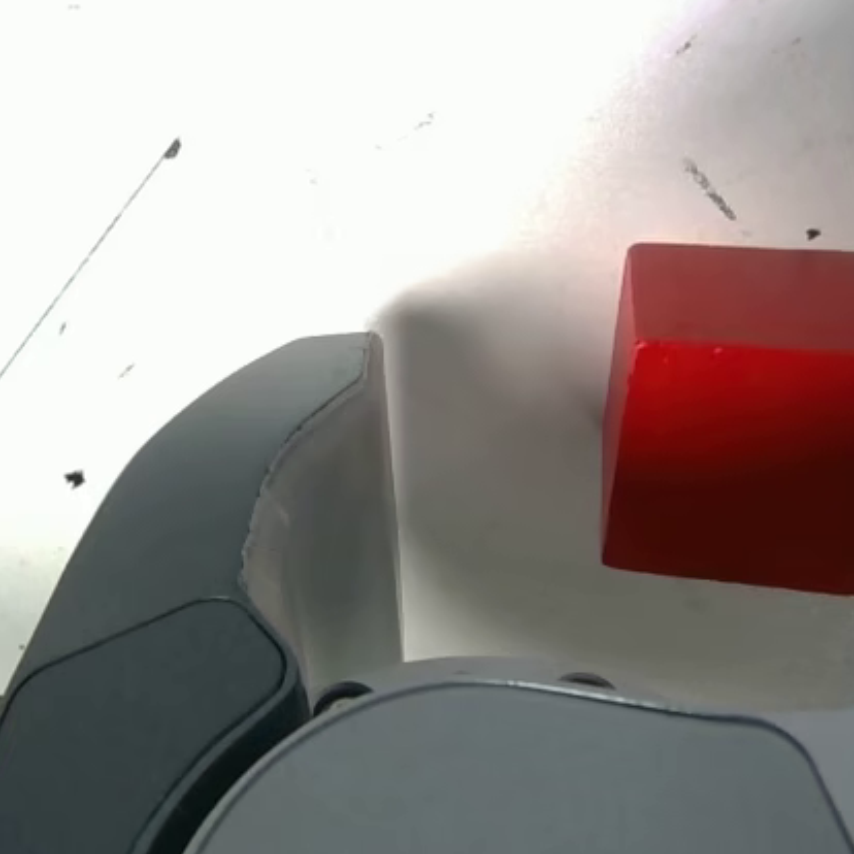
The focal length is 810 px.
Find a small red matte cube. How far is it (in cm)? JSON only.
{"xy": [772, 415], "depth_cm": 10.6}
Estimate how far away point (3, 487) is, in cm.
20.9
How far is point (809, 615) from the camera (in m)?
0.169
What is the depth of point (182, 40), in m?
0.140
